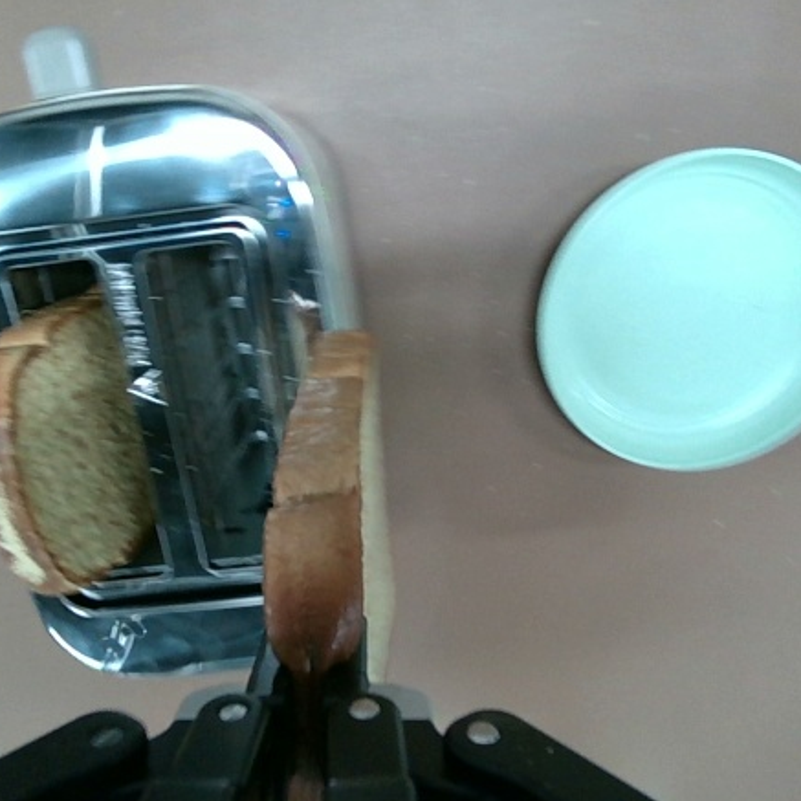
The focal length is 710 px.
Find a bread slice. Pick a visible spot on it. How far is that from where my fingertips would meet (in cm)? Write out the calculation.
Where the fingertips would meet: pixel (315, 654), depth ≈ 16.4 cm
Bread slice: pixel (54, 449), depth ≈ 25.8 cm
Forward = object depth - fingertip depth = 25.8 - 16.4 = 9.4 cm
Right of the fingertips ≈ -10.1 cm
Down from the fingertips ≈ -3.9 cm
Straight-line distance = √(forward² + right² + down²) = √(9.4² + (-10.1)² + (-3.9)²) = 14.3 cm
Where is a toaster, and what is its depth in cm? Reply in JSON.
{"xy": [180, 198], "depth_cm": 25.3}
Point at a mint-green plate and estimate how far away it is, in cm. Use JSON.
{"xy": [706, 314], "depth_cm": 44.6}
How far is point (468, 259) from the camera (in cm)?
44.2
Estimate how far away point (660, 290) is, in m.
0.441
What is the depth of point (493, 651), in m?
0.536
